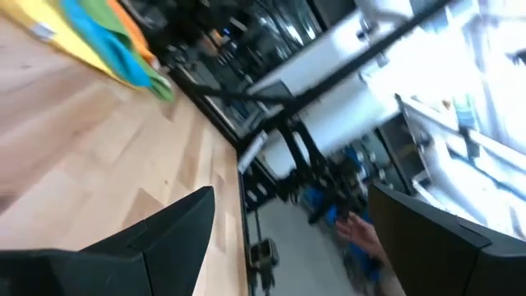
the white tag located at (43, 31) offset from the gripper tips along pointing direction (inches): 10.6
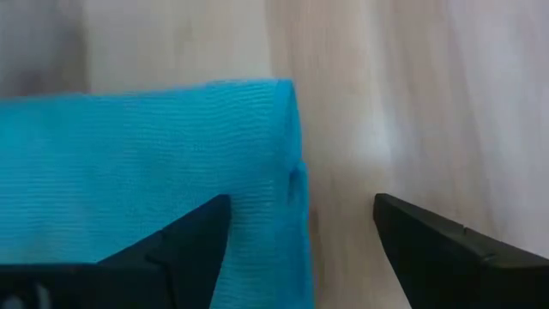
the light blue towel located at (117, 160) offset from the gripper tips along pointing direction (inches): 0.6
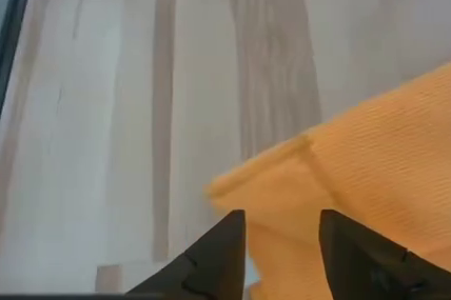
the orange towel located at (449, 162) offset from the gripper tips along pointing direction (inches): 1.7
